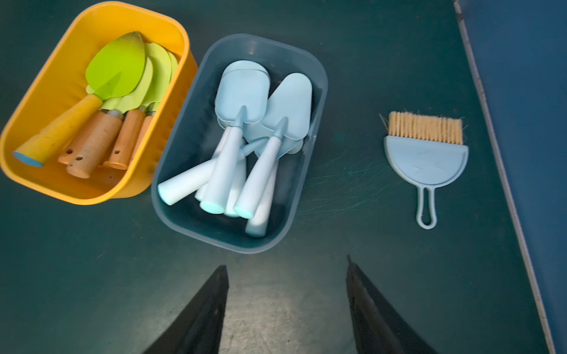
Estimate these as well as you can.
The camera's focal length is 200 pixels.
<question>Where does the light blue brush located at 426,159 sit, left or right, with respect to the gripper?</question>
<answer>right</answer>
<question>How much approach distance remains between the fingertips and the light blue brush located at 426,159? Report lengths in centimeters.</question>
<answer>21.4 centimeters</answer>
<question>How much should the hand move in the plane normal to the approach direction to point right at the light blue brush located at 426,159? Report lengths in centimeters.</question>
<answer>21.0 centimeters to the right; 3.6 centimeters down</answer>
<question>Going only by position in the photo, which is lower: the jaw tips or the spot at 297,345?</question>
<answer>the spot at 297,345</answer>
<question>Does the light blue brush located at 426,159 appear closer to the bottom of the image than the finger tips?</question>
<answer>no</answer>
